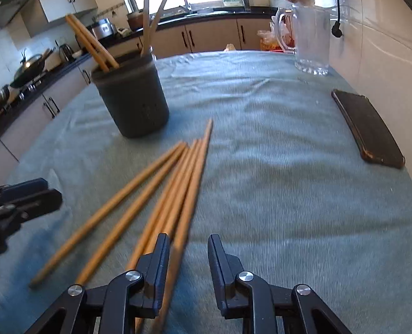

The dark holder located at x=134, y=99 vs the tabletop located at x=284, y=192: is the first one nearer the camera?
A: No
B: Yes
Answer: A
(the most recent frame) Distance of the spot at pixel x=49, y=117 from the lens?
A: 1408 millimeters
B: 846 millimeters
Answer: B
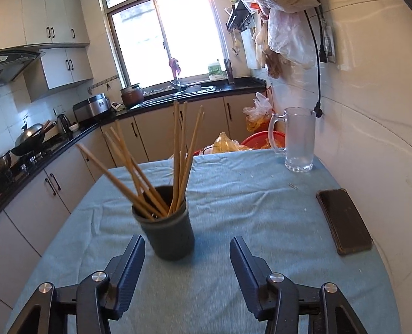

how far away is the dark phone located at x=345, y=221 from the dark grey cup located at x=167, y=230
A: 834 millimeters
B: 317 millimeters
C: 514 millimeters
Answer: B
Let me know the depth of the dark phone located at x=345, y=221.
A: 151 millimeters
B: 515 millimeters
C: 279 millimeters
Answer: C
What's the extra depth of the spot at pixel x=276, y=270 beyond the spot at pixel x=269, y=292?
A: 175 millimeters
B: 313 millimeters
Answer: A
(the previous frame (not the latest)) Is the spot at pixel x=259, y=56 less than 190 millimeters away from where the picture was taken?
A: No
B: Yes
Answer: A
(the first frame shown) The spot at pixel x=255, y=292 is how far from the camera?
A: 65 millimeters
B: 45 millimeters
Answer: A
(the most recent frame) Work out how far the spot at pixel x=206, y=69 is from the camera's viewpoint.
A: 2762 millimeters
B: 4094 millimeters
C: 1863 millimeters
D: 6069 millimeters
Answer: C
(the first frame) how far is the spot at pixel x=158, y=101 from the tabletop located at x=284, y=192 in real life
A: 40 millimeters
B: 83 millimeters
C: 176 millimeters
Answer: C
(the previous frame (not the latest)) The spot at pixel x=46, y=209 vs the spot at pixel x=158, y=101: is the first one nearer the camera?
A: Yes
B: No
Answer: A
